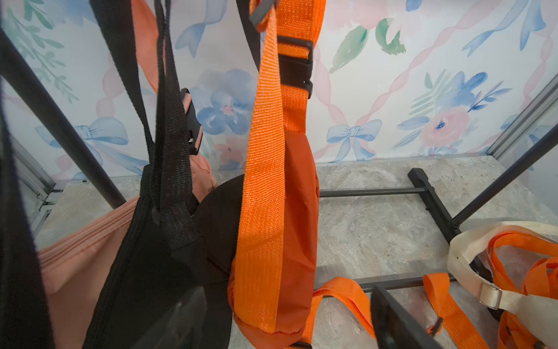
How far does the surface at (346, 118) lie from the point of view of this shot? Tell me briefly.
The distance from the camera to the surface at (346, 118) is 20.1 in.
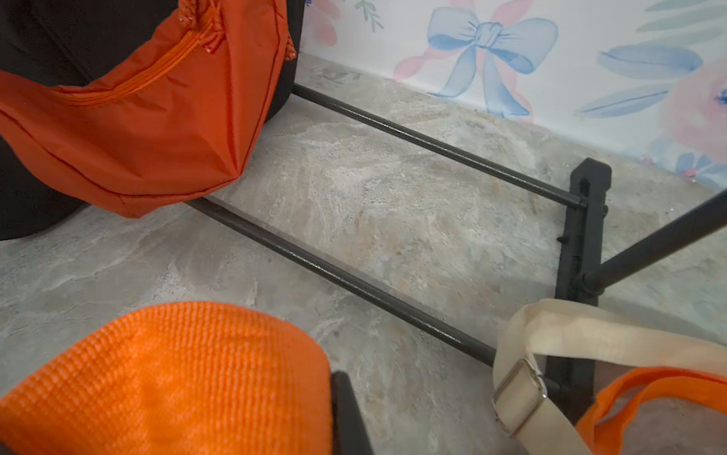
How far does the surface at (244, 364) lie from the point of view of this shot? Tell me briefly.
The distance from the camera to the surface at (244, 364) is 3.0 in.
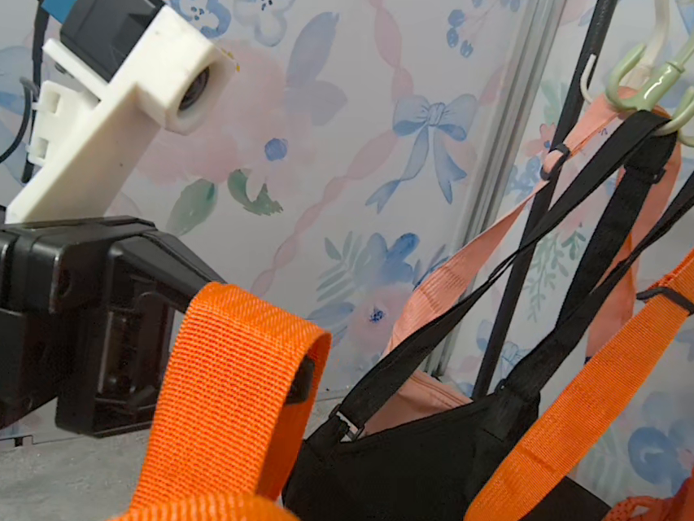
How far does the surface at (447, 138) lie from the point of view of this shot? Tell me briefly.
The distance from the camera to the surface at (447, 138) is 31.7 in.
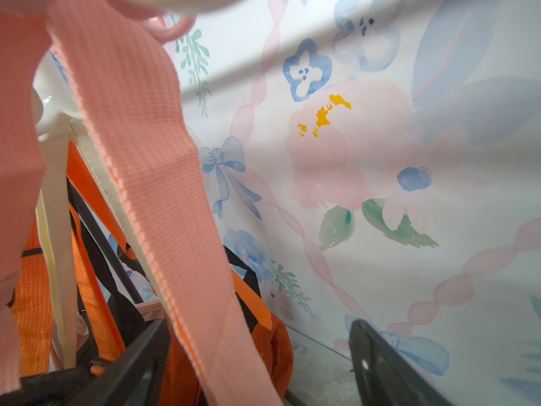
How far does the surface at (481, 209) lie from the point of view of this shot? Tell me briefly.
The distance from the camera to the surface at (481, 209) is 9.0 in.
